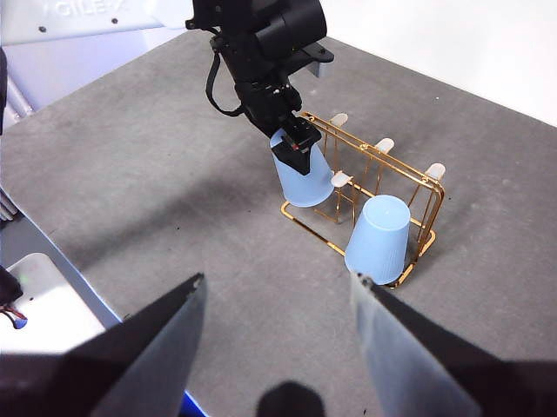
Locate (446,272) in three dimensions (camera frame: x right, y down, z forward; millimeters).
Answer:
(237, 97, 582)

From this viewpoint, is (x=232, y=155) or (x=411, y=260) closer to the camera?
(x=411, y=260)

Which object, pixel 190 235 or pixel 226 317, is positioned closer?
pixel 226 317

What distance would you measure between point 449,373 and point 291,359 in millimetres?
474

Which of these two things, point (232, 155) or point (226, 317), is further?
point (232, 155)

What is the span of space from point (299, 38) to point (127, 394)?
1.207ft

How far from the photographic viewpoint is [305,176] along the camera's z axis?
50.1cm

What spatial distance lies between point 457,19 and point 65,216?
0.805m

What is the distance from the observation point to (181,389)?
107 mm

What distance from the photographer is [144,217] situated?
0.665 metres

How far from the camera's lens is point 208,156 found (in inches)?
29.38

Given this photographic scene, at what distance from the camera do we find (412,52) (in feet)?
2.848

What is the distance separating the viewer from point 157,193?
69.6 centimetres

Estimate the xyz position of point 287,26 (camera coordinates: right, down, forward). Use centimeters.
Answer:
(0.2, -17.1, 37.2)

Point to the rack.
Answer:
(431, 200)

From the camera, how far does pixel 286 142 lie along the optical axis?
0.459 m

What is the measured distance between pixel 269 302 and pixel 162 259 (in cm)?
18.6

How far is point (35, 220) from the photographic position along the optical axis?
0.670 m
